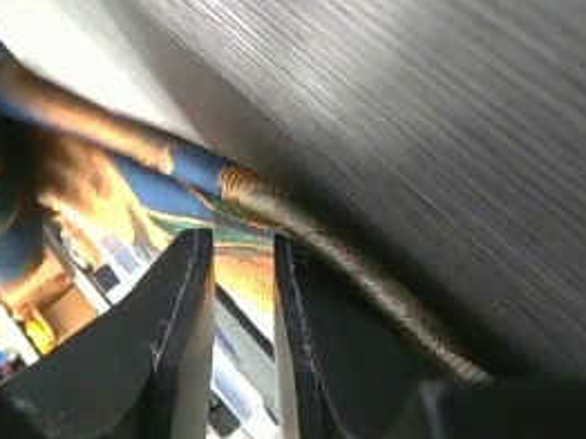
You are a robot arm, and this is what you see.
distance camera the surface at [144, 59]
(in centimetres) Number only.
16.7

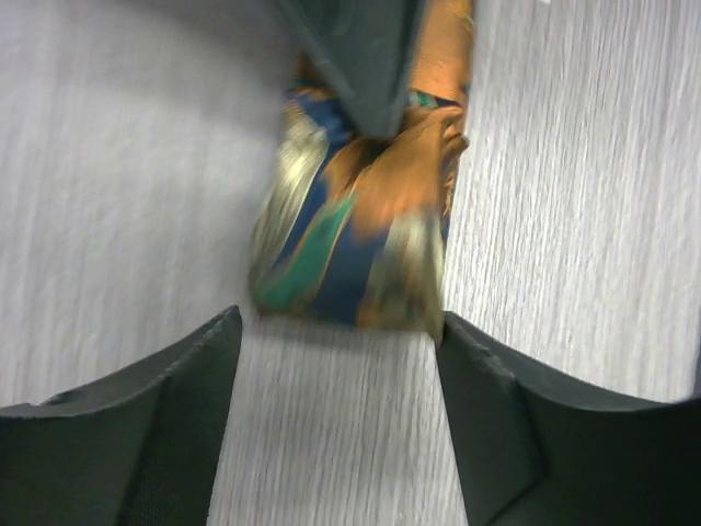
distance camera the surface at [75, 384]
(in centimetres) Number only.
15.8

